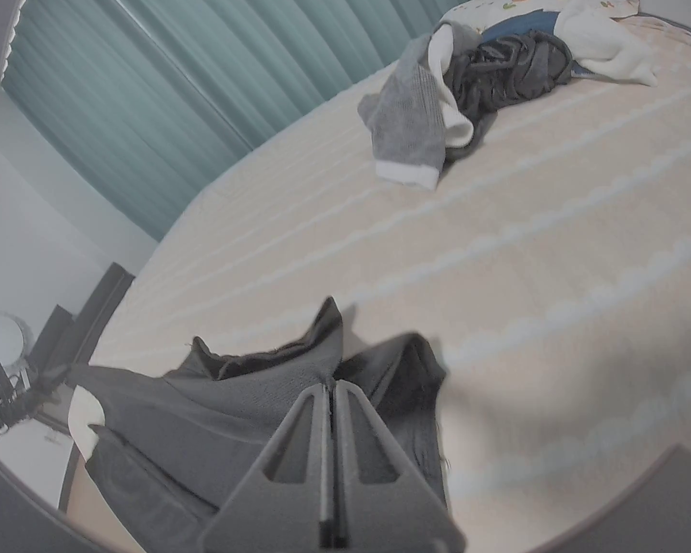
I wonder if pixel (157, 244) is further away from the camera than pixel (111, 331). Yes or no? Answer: Yes
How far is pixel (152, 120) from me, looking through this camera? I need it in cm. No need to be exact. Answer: I'd say 124 cm.
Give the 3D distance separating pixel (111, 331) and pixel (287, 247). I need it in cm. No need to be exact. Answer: Close to 92 cm.
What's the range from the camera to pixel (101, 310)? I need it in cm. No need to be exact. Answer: I'd say 155 cm.
